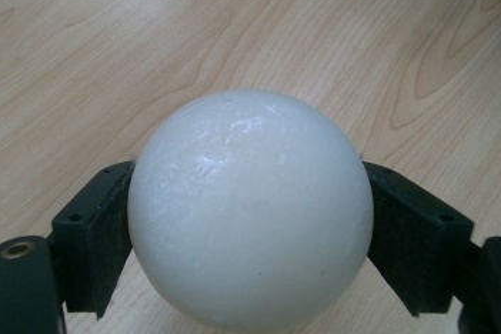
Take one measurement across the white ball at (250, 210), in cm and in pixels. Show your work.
Real span ≈ 6.0 cm
Edges: (129, 210), (371, 210)
Span in the image = 371 − 129 = 242 px
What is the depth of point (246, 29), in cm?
21.7
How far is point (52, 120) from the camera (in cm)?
20.2
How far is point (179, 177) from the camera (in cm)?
7.3
